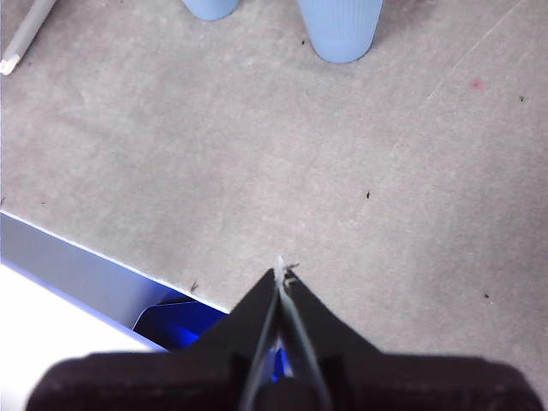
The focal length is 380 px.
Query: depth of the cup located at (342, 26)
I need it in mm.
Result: 300 mm.
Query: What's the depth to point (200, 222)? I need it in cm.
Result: 33.8 cm.
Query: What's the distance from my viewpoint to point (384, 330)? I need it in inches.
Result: 11.3 in.
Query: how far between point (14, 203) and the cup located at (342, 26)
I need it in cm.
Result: 34.5 cm.
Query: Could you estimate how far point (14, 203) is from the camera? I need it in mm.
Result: 377 mm.
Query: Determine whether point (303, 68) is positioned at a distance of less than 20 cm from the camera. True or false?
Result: False.
